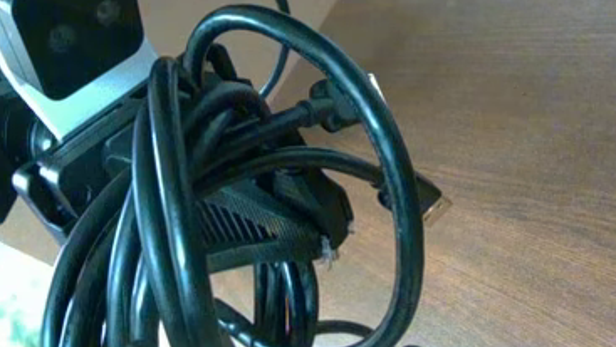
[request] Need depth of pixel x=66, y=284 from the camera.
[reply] 15.3 cm
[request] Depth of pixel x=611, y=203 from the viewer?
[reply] 41.4 cm
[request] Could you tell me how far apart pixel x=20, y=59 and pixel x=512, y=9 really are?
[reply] 59.0 cm
